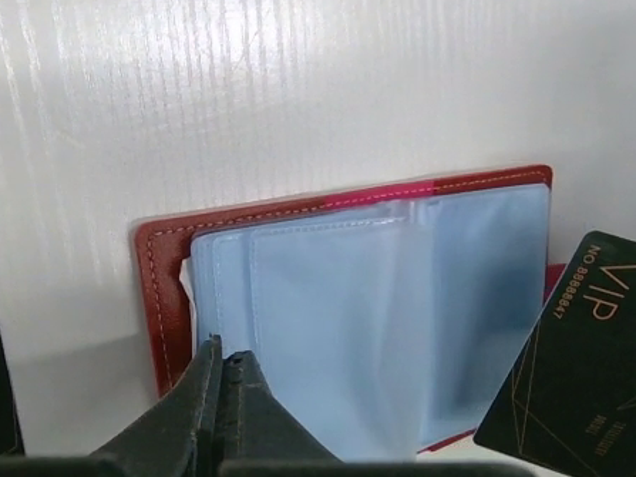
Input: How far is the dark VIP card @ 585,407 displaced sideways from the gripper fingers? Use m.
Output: right: 0.113
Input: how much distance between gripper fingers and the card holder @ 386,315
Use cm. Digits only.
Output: 6.1
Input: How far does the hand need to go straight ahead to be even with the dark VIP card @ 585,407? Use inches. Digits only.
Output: 0.2
